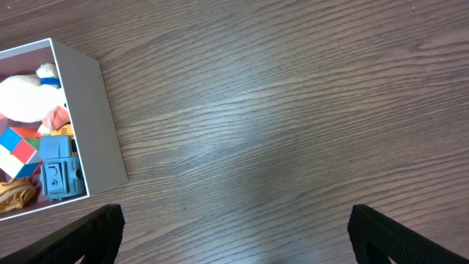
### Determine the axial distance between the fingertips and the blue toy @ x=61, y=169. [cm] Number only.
17.3

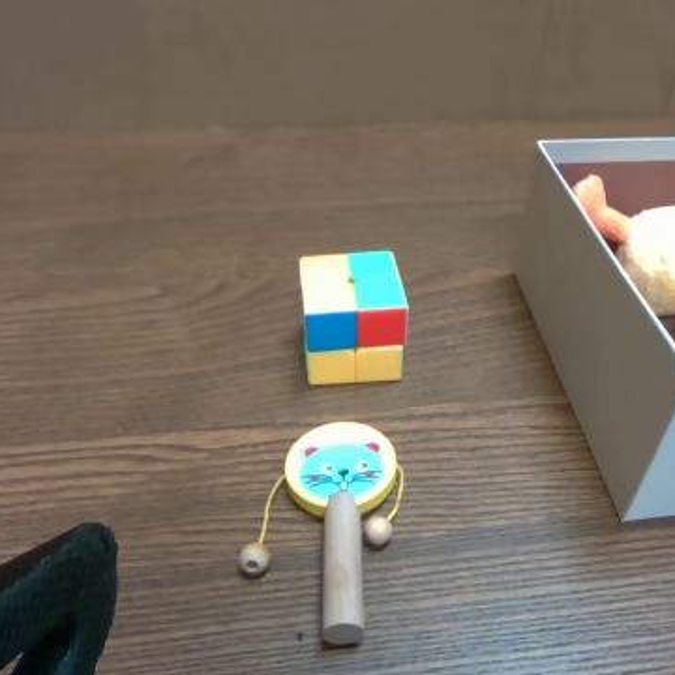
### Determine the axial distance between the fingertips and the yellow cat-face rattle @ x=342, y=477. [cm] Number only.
14.2

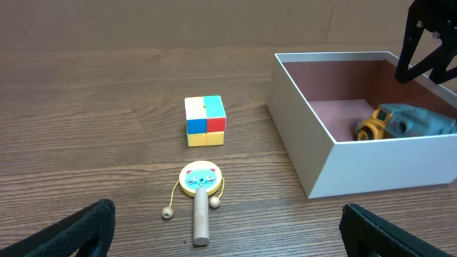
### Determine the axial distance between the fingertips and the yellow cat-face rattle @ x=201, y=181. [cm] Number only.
14.2

